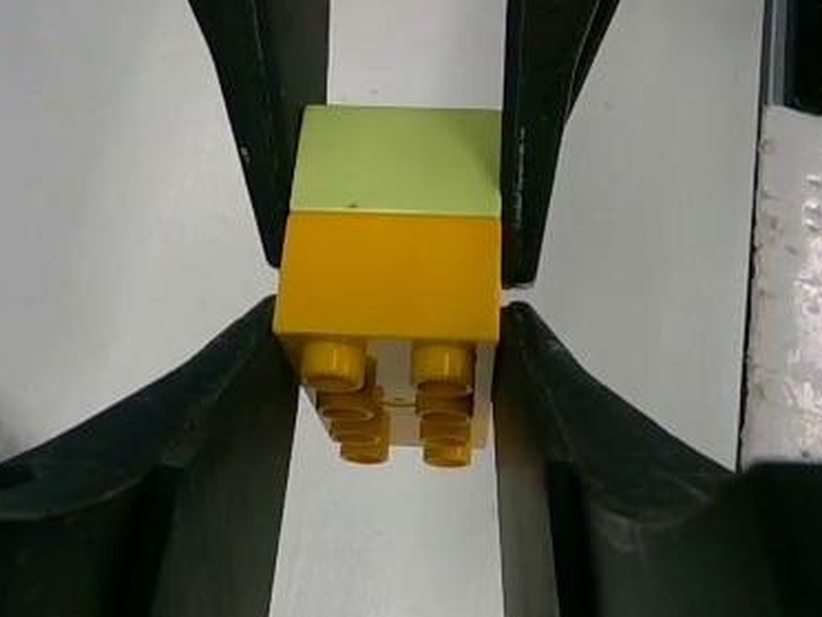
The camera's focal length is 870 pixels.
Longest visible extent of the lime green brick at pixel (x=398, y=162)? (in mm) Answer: 30 mm
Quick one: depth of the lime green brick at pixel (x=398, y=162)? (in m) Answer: 0.128 m
